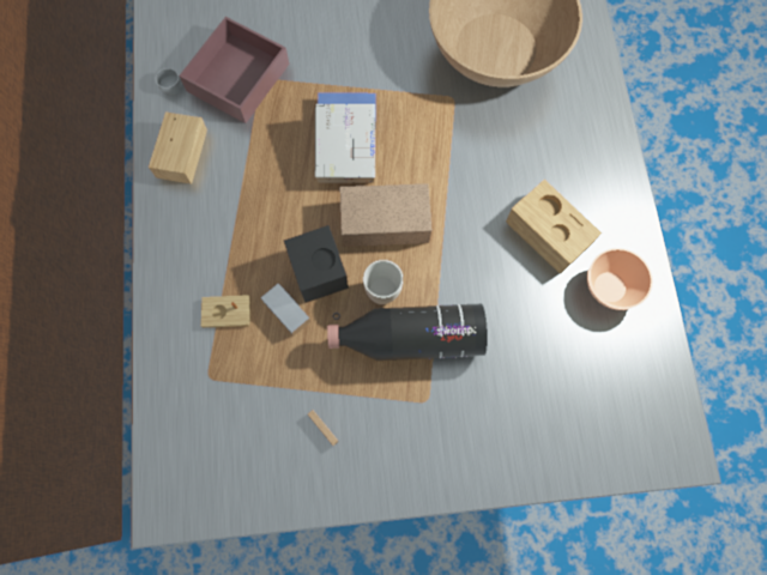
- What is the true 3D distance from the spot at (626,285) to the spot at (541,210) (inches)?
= 6.3
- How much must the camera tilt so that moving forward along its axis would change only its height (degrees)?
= 17
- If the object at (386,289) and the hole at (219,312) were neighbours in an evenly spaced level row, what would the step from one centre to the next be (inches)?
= 8.9
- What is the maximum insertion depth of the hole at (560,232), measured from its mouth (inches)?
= 0.4
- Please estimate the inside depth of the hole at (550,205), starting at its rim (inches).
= 0.6
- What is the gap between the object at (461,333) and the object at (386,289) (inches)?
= 0.3
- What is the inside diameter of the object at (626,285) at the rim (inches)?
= 3.2
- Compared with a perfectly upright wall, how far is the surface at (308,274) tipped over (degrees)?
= 89
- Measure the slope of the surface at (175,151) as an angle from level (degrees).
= 0
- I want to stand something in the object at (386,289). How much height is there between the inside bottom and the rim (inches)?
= 2.2
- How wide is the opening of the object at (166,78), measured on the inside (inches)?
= 1.3
